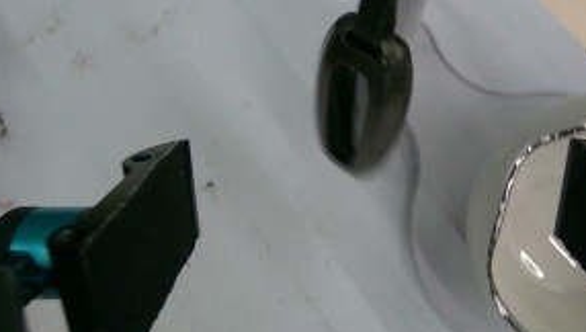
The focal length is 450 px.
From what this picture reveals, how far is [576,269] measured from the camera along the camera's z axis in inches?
9.72

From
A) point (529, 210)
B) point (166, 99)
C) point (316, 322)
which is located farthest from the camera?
point (166, 99)

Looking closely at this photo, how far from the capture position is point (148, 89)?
301 mm

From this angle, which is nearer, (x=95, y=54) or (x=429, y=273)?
(x=429, y=273)

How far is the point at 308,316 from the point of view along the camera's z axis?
0.27m

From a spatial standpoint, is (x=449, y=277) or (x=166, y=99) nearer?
(x=449, y=277)

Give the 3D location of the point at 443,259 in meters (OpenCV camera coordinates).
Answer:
(0.089, 0.055, 0.259)

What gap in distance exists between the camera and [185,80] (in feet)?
0.98

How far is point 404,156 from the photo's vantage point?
272 millimetres

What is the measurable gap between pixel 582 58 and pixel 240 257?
25.0 centimetres

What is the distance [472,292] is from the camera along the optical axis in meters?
0.26

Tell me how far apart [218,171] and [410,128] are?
0.12m

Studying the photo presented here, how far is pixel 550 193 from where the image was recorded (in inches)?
9.96

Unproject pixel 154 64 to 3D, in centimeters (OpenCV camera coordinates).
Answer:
(-9.2, -6.8, 30.3)

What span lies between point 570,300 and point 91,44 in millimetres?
340

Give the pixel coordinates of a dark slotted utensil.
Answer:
(365, 95)

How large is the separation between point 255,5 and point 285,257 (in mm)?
166

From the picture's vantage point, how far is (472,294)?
0.26 metres
